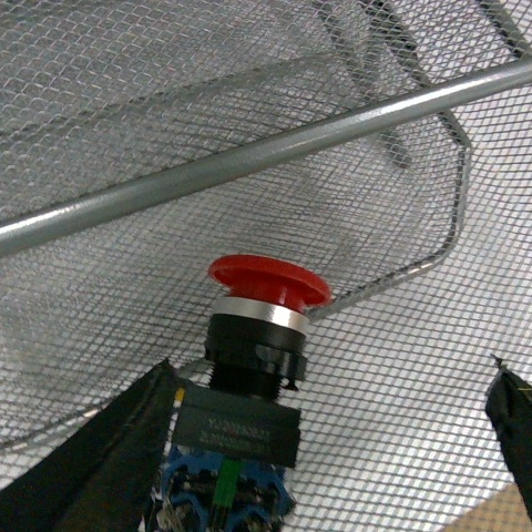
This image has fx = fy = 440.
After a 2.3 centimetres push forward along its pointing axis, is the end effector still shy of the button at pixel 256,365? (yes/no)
No.
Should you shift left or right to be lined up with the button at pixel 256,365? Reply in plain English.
To reach the button at pixel 256,365, the hand has to go left.
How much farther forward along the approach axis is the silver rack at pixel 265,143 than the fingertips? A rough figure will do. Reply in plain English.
The forward distance from the fingertips along the gripper's pointing direction to the silver rack at pixel 265,143 is 5 centimetres.
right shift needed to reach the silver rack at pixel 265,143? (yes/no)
No.
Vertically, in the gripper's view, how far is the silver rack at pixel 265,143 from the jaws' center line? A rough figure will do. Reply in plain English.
For the arm to point straight at the silver rack at pixel 265,143, its up/down shift in the gripper's own frame is 4 centimetres up.
